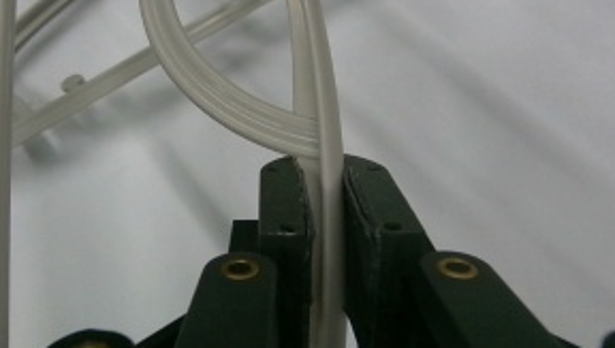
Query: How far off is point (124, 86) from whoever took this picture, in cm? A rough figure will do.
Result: Point (124, 86) sits about 21 centimeters away.
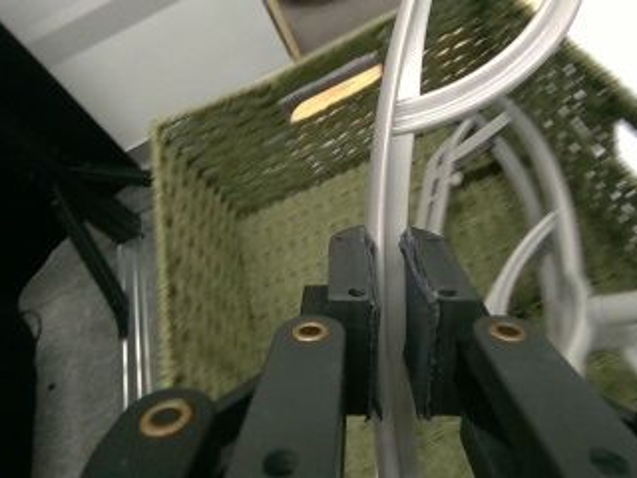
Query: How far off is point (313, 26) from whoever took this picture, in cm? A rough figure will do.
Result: Point (313, 26) sits about 164 centimeters away.
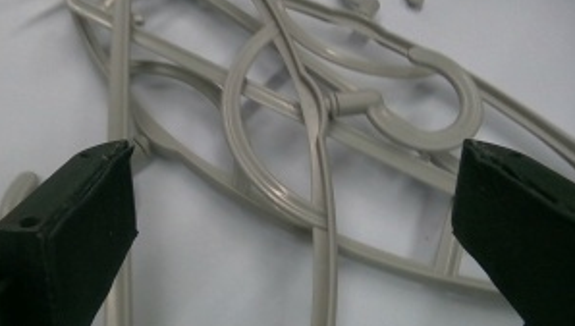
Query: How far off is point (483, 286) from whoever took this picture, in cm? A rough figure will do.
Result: Point (483, 286) sits about 20 centimeters away.
